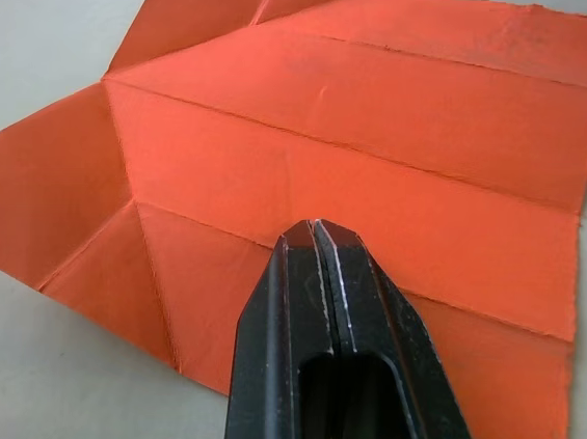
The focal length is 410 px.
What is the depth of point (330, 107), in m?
0.122
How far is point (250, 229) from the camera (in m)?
0.105
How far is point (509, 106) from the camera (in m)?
0.114
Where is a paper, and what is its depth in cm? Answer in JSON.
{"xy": [273, 95], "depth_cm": 12.7}
